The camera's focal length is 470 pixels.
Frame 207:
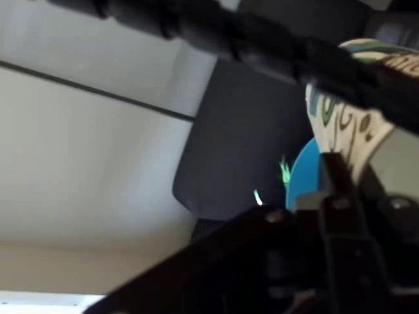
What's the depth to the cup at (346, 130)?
approx. 0.17 m

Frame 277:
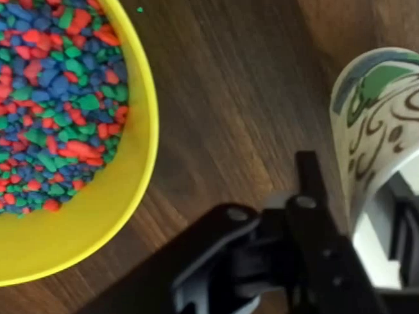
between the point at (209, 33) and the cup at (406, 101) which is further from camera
the point at (209, 33)

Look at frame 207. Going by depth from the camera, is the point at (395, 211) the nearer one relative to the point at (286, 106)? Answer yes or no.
yes

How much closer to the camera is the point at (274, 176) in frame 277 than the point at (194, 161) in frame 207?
1.47 m

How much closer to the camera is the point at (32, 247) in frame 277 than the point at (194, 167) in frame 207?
1.51 m

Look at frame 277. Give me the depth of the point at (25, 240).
approx. 0.23 m

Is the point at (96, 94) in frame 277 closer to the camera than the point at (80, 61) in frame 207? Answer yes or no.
yes

